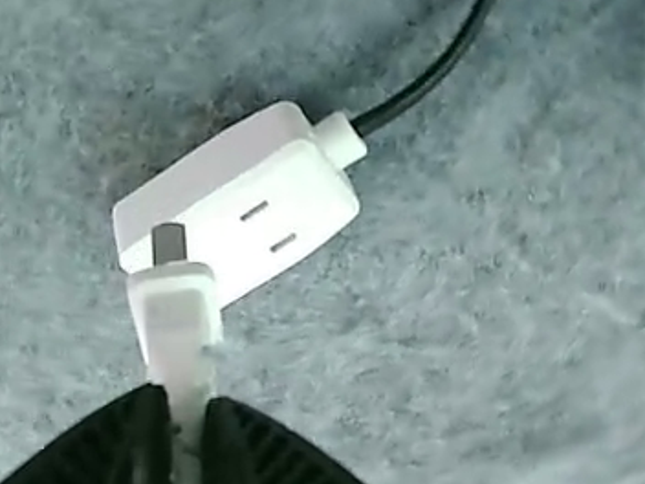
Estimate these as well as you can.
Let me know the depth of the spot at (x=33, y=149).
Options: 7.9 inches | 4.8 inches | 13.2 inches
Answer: 7.9 inches
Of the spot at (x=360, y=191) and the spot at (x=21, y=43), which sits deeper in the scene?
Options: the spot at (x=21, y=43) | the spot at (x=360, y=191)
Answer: the spot at (x=360, y=191)
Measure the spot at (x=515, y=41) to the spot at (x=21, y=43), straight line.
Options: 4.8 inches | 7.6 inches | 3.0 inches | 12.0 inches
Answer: 4.8 inches
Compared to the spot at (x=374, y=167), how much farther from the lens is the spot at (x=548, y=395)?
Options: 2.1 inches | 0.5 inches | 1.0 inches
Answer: 2.1 inches
